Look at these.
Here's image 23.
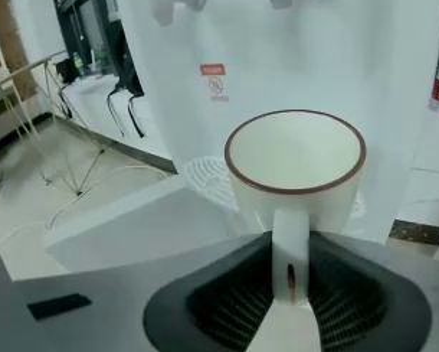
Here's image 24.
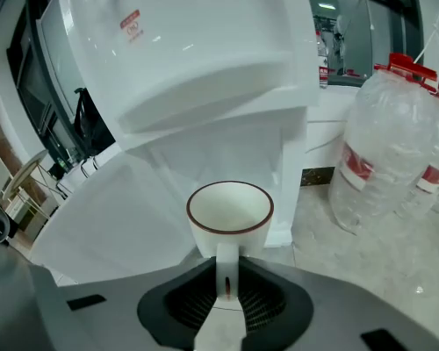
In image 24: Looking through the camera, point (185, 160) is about 28.3 cm away.
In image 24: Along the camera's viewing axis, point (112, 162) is 22.3 cm out.
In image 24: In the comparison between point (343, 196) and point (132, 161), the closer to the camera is point (132, 161).
